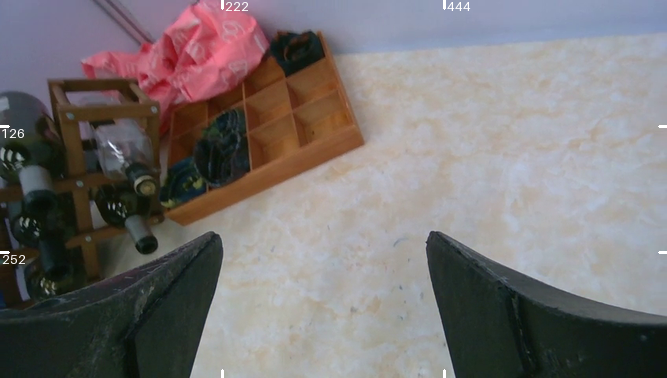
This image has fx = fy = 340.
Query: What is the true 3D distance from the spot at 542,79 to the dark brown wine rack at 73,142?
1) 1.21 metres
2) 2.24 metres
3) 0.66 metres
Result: 3)
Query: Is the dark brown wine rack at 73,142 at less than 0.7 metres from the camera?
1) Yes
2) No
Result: 1)
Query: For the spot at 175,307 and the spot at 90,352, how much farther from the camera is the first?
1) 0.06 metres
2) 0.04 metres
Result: 2)
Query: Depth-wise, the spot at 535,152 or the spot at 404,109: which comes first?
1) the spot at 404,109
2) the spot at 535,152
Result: 2)
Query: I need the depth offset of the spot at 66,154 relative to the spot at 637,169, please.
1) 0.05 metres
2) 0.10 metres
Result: 2)
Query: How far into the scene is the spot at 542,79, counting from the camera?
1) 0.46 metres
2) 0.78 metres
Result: 1)
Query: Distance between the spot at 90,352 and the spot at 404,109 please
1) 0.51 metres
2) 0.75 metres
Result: 1)
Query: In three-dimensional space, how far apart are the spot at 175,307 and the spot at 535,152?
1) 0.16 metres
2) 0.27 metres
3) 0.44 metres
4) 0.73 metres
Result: 3)
